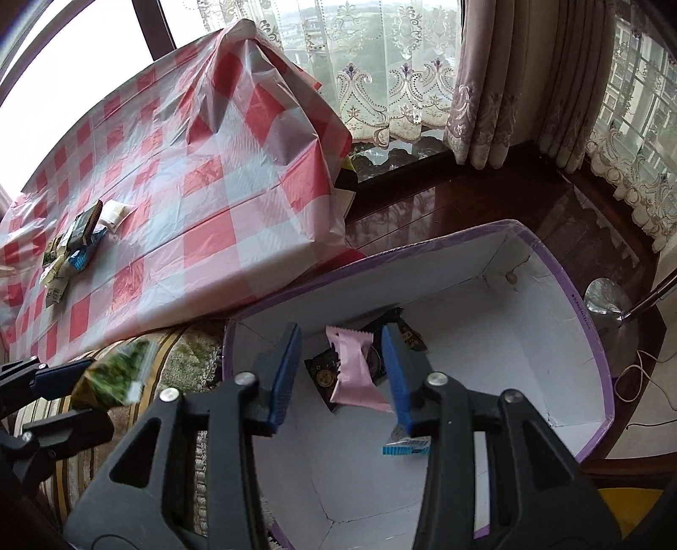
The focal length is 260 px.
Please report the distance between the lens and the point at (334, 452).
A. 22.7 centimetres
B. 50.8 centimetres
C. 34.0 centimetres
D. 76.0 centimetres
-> A
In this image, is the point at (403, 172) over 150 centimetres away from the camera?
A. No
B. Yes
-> A
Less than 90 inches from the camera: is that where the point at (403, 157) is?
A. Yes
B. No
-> A
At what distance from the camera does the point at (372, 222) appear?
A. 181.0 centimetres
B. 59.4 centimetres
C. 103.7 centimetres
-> C
